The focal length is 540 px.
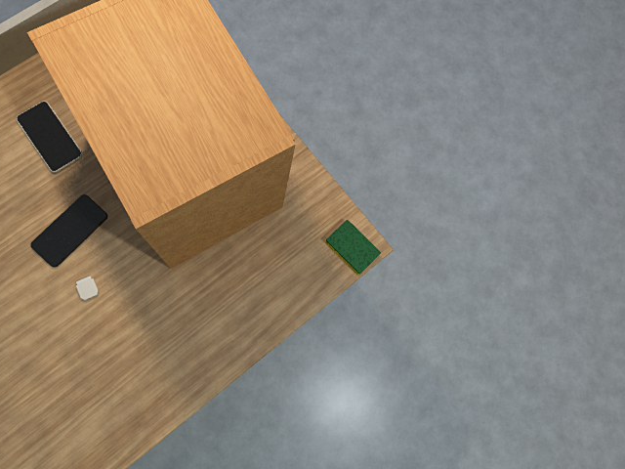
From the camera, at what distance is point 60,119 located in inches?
43.70

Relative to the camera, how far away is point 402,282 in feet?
6.528

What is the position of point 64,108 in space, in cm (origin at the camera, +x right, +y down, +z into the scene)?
(-52.2, -26.5, 111.7)

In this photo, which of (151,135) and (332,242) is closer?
(151,135)

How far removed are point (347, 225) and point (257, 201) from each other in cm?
22.1

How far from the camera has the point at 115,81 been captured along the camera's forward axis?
78.5 cm

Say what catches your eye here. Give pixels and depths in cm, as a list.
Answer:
- phone (68, 231): 105.2 cm
- sponge (353, 247): 109.2 cm
- plug (87, 288): 103.0 cm

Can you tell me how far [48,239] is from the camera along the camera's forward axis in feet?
3.424

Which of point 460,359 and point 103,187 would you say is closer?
point 103,187

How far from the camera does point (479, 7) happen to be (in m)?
2.301

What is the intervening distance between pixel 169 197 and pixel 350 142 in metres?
1.419

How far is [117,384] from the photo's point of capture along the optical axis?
1.005 m

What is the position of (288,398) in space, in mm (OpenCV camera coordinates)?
(-83, 566, 1851)

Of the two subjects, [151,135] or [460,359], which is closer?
[151,135]

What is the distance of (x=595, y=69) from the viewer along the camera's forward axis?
7.522 ft

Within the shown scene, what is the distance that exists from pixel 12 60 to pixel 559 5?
2193mm

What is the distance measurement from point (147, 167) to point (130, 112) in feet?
0.292

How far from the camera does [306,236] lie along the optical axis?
1112 millimetres
